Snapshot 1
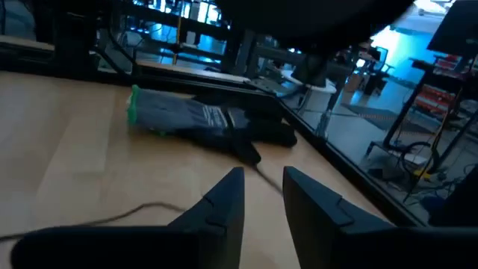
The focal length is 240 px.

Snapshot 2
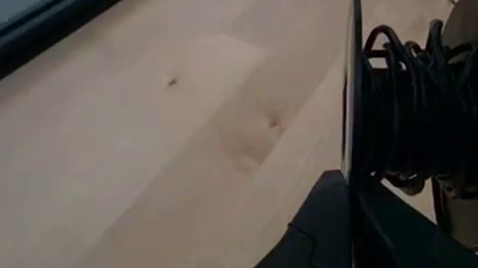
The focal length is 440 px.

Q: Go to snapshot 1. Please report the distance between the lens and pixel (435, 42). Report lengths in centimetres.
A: 198
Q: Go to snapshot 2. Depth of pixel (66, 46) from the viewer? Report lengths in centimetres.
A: 31
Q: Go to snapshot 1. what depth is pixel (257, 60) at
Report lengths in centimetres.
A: 231
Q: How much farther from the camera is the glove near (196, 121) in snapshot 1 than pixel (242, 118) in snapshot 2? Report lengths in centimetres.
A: 5
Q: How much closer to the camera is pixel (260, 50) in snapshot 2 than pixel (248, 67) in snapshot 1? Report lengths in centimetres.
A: 202
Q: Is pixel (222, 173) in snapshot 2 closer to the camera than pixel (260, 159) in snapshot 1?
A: yes
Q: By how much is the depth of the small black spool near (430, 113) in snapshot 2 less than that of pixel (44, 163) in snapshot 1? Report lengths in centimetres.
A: 11
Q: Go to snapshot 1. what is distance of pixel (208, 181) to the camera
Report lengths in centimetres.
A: 26
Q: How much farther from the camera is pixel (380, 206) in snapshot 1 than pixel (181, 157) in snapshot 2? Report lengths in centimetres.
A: 5
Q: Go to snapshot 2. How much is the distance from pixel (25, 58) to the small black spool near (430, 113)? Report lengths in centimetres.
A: 27
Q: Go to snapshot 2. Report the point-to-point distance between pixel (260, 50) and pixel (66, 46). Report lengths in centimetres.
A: 13
